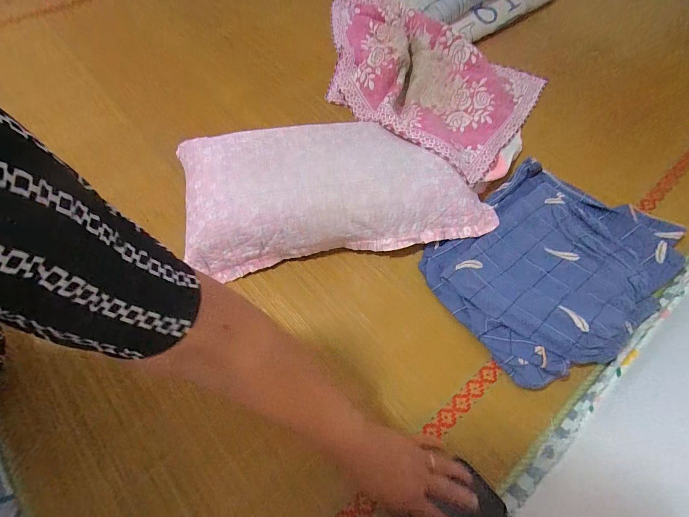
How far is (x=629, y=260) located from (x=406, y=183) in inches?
14.96

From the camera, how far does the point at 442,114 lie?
0.731m

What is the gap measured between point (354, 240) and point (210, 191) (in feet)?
0.825

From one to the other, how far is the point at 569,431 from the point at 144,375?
0.585m

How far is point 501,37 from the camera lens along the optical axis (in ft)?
3.076

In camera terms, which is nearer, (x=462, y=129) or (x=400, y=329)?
(x=400, y=329)

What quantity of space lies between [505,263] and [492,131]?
0.312m

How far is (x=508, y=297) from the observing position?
50.9cm

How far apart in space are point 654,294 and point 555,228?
0.172 m

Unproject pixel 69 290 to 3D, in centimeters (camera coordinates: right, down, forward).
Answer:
(-15.6, 1.8, 19.0)

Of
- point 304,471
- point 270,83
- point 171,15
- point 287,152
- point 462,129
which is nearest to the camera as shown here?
point 304,471

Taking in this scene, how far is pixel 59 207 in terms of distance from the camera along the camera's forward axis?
180mm

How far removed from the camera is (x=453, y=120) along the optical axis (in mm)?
720

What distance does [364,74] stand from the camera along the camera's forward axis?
0.754 m

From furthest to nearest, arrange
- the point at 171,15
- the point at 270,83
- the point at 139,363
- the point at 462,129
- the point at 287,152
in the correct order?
the point at 171,15
the point at 270,83
the point at 462,129
the point at 287,152
the point at 139,363

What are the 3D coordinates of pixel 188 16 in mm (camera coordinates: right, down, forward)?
(-459, -712, 991)

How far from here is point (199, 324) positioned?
26.1 cm

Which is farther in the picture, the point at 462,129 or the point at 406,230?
the point at 462,129

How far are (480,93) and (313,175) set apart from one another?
44.4cm

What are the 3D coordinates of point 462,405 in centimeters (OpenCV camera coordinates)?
(16.2, 20.3, 46.3)

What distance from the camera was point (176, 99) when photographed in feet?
3.409

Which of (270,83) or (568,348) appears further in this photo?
(270,83)

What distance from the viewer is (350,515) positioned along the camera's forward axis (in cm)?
39.8
